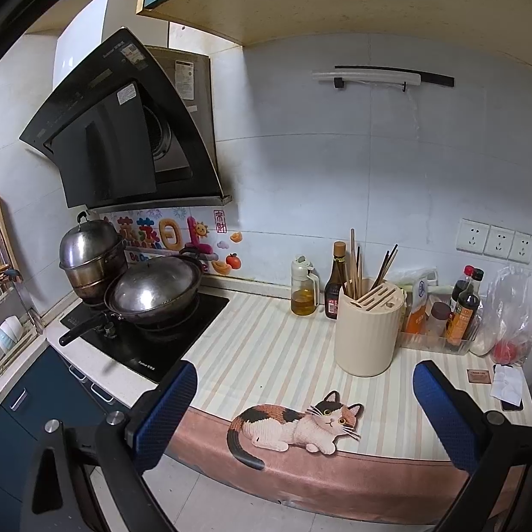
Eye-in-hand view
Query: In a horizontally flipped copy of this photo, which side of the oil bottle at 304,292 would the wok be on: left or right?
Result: Right.
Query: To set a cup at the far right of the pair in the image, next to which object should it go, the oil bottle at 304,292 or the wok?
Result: The oil bottle.
